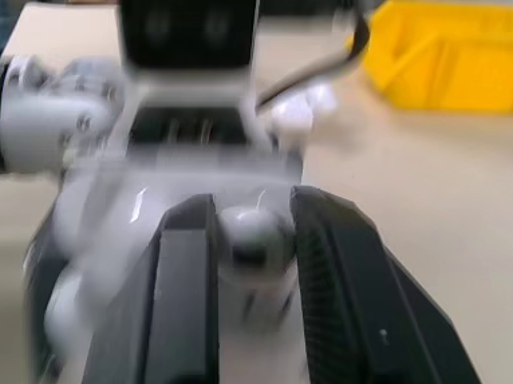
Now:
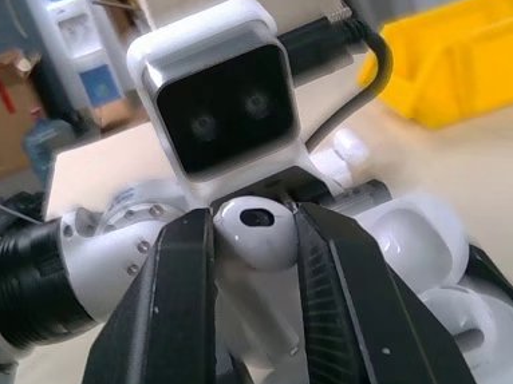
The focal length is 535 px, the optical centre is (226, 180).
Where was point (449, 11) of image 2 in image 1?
[451, 8]
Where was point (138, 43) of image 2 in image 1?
moved
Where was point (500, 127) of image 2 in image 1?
[455, 130]
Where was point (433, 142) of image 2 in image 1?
[393, 121]
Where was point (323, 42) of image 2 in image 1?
moved
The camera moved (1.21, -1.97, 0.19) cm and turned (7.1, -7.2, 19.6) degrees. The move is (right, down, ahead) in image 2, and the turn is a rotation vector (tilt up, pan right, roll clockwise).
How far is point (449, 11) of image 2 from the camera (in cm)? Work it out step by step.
Same point in image 1: (451, 8)
Lens distortion: small
With the camera's turn undone = (451, 8) rotated by (-7.1, 7.2, -19.6) degrees = (460, -7)
Parallax in y = -7 - 11 = -18 px
Pixels from centre = -7 - 180 = -187 px
Depth = (focal length · move down - pixels from centre · move ahead) / parallax = (535 · (-1.97) - (-187) · 0.19) / (-18) = (-1053.95 - (-35.53)) / (-18) = -1018.42 / (-18) = 56.6 cm
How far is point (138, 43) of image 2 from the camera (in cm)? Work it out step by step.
Same point in image 1: it moved, so can't triangulate
Depth ≈ 16.6 cm
